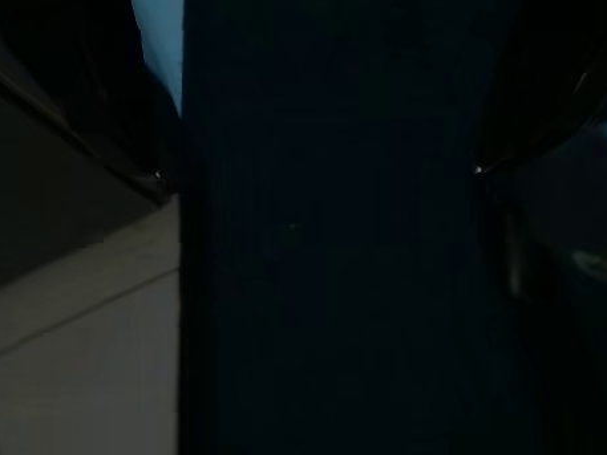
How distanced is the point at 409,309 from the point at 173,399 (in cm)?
33.4

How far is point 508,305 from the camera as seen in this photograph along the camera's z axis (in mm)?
627

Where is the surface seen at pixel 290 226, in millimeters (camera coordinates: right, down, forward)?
(-19, -2, 717)

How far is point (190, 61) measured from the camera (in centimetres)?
84.3

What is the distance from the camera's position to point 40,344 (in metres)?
0.783

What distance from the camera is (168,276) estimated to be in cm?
74.5

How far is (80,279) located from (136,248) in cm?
10.4

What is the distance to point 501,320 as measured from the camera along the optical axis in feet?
2.050

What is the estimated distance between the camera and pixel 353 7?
0.814m

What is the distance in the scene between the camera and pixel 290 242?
71.0 cm

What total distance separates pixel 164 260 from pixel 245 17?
41.3cm

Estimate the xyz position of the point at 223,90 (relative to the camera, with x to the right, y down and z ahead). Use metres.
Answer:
(-0.125, -0.215, 0.823)

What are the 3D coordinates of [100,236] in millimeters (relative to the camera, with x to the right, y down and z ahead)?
(-306, 14, 777)

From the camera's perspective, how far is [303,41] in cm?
81.7

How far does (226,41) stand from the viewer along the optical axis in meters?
0.846
